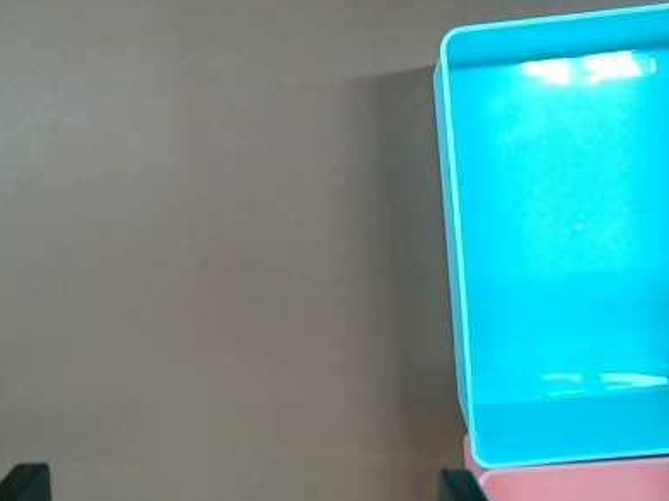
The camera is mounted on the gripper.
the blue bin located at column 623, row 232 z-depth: 0.57 m.
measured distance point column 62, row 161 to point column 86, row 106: 0.05 m.
